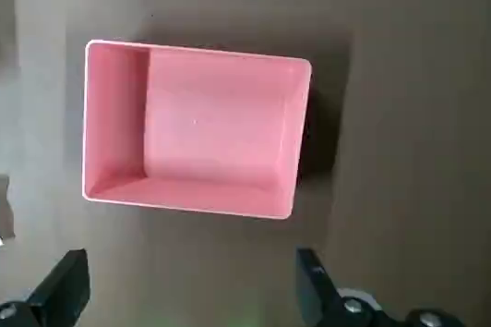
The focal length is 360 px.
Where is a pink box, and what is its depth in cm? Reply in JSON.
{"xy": [193, 129], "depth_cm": 62.2}
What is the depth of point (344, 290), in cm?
67.4
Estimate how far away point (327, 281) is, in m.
0.114
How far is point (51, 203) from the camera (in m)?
0.659
